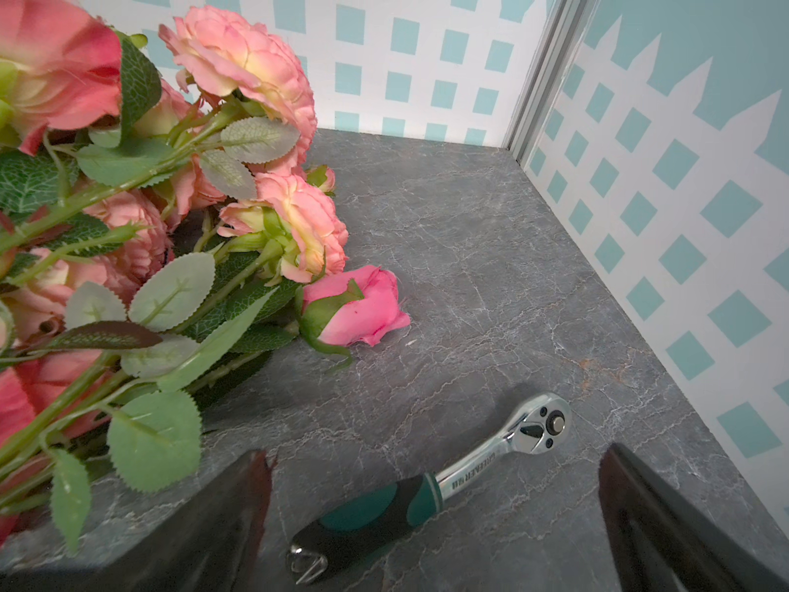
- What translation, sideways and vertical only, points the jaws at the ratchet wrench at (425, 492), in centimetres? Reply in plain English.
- To face the ratchet wrench at (425, 492) head-on, the hand should translate 0.3 centimeters left and 5.7 centimeters down.
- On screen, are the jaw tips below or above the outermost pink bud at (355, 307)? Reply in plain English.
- The jaw tips appear below the outermost pink bud at (355, 307) in the image.
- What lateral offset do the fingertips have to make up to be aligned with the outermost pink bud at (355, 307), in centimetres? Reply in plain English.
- The left/right displacement of the outermost pink bud at (355, 307) relative to the tool tip is 4.2 centimeters left.
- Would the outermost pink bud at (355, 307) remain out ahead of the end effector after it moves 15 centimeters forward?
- No.
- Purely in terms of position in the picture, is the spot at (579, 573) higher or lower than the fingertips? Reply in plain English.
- In the picture, the spot at (579, 573) appears lower than the fingertips.
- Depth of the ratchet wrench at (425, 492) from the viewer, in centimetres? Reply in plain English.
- The estimated depth of the ratchet wrench at (425, 492) from the camera is 15.0 centimeters.
